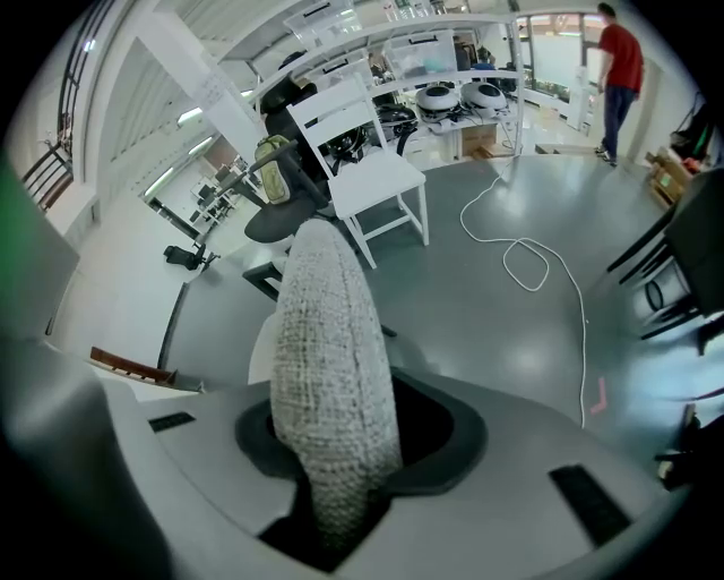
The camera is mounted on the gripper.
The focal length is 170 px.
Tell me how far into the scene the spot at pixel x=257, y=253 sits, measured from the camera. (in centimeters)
about 178.5 cm
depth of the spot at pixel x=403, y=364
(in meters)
about 0.711 m
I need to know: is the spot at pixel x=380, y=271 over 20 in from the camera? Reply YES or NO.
YES
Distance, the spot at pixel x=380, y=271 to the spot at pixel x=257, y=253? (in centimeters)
about 160.1 cm
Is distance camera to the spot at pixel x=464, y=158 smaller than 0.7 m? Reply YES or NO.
NO
